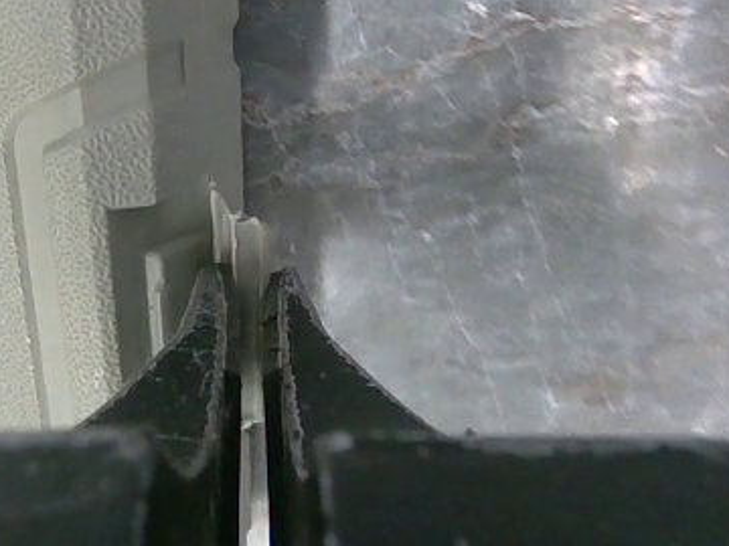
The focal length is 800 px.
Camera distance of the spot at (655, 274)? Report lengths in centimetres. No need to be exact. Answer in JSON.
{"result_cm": 17}
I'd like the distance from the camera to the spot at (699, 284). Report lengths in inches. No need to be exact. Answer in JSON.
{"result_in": 7}
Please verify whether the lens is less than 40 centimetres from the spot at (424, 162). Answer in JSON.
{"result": true}
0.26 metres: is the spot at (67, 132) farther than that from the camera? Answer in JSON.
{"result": false}
